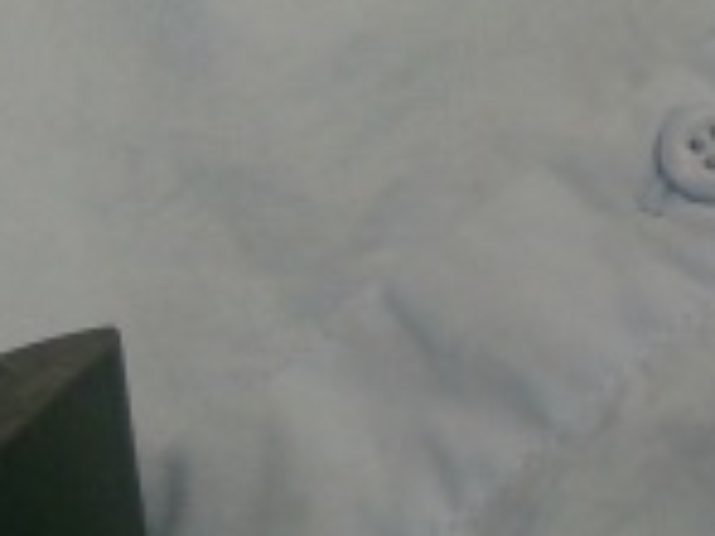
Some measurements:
In this photo, does the spot at (x=26, y=432) lie less than 5 centimetres from the point the shot was taken from?
Options: No | Yes
-> No
Estimate the distance that separates the spot at (x=26, y=432) and the spot at (x=673, y=41).
Options: 13.6 centimetres | 7.4 centimetres
-> 7.4 centimetres
Nearer to camera: the spot at (x=123, y=248), or the spot at (x=103, y=437)?
Options: the spot at (x=123, y=248) | the spot at (x=103, y=437)
-> the spot at (x=103, y=437)
Depth to the spot at (x=678, y=98), please.
Options: 10.2 centimetres | 5.2 centimetres
-> 10.2 centimetres
How far back from the lens is the spot at (x=673, y=41)?
Options: 20.9 centimetres | 10.8 centimetres
-> 10.8 centimetres
